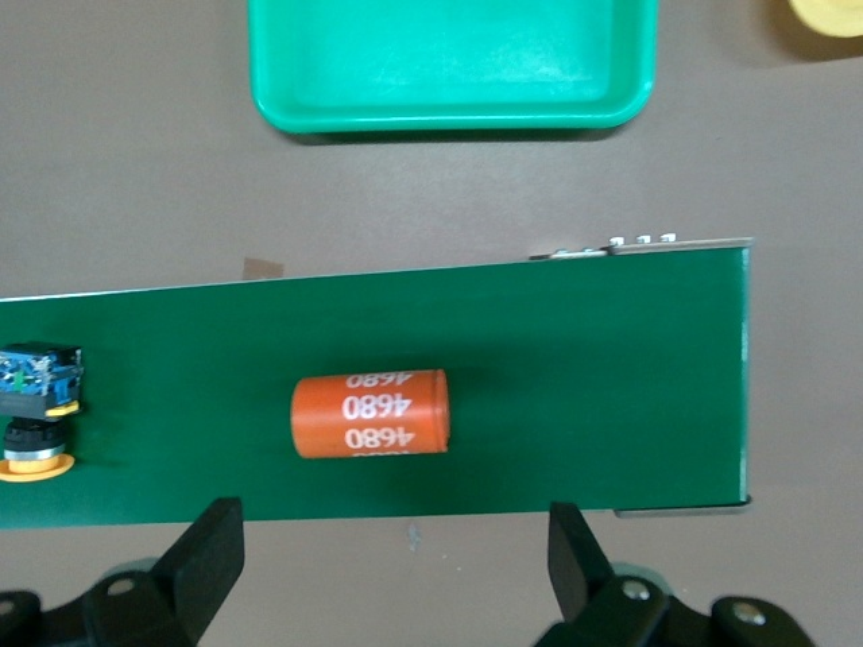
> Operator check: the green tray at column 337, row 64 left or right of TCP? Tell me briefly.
The answer is left.
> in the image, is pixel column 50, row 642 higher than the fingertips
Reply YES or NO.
NO.
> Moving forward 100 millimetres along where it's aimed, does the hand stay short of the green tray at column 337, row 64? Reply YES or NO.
YES
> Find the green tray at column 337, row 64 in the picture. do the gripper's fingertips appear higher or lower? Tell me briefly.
In the picture, the gripper's fingertips appear lower than the green tray at column 337, row 64.
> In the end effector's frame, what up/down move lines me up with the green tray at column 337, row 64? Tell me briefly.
Go 213 millimetres up.
